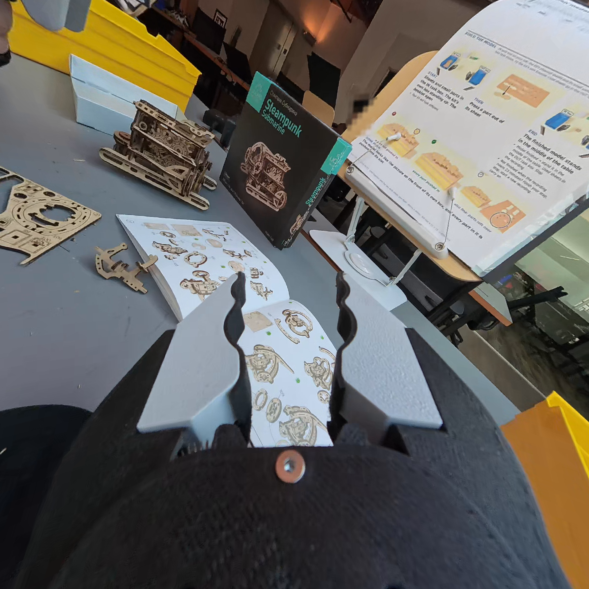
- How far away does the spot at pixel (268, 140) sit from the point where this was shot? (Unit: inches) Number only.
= 14
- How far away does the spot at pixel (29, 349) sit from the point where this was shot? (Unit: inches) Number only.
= 6
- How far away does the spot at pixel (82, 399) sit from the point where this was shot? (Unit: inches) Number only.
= 6
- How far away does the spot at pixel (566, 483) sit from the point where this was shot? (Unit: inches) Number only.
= 8
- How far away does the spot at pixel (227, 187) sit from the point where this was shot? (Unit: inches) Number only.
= 17
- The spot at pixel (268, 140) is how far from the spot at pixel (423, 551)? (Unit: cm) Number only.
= 42
